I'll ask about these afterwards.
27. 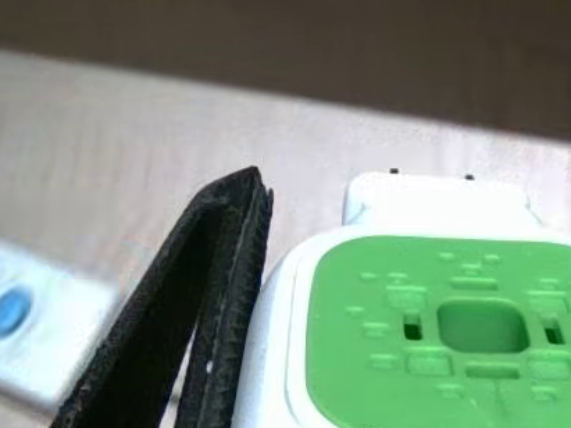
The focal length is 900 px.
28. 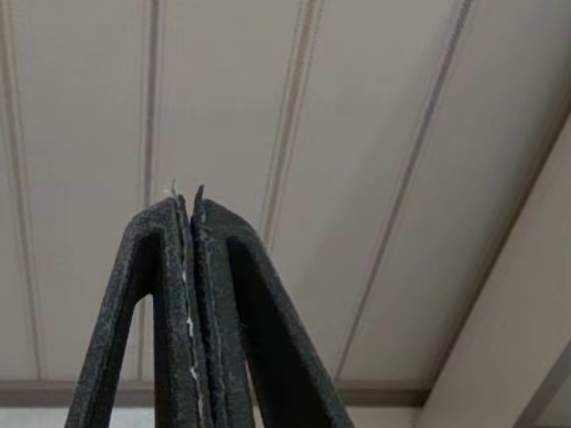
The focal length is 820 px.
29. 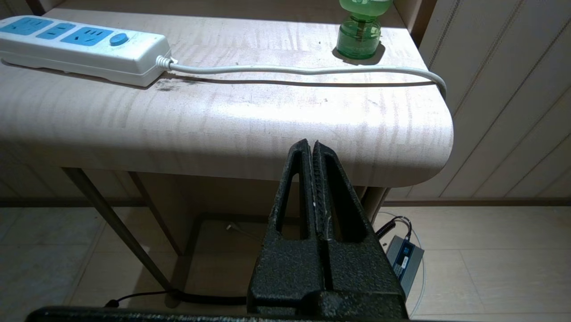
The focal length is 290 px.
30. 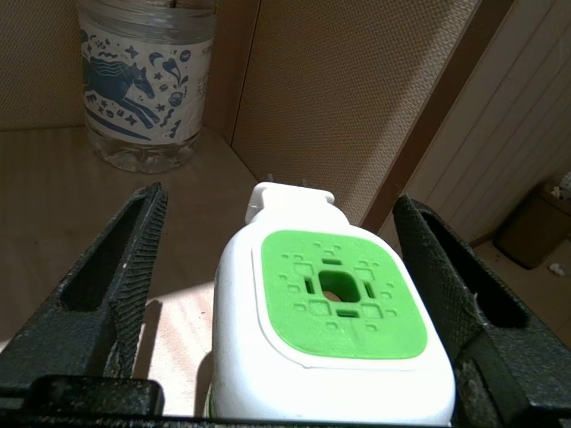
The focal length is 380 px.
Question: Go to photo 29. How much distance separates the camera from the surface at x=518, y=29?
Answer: About 0.621 m

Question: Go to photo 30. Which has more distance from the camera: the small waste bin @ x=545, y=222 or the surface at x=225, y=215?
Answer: The small waste bin @ x=545, y=222

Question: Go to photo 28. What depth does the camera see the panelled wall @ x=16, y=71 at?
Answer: About 0.646 m

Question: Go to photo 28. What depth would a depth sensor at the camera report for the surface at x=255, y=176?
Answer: About 0.763 m

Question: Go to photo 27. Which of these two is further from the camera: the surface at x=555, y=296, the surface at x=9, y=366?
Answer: The surface at x=9, y=366

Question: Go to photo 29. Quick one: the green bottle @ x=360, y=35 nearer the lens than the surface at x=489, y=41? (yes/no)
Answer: Yes

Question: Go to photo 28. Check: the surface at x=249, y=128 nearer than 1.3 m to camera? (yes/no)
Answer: Yes

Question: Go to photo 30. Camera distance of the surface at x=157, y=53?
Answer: About 0.173 m

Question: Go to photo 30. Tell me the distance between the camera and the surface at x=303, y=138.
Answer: About 0.201 m

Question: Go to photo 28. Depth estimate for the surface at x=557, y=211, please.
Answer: About 0.745 m

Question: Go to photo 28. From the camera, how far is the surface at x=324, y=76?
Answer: About 0.699 m

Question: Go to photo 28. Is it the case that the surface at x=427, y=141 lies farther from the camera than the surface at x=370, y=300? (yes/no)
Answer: No

